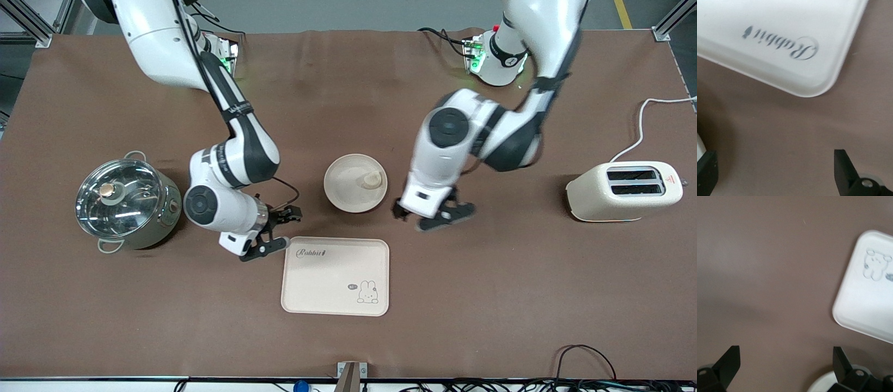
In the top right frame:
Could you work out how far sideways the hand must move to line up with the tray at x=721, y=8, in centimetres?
Left by 6.9 cm.
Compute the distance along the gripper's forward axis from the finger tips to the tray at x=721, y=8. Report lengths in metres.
About 0.109 m.
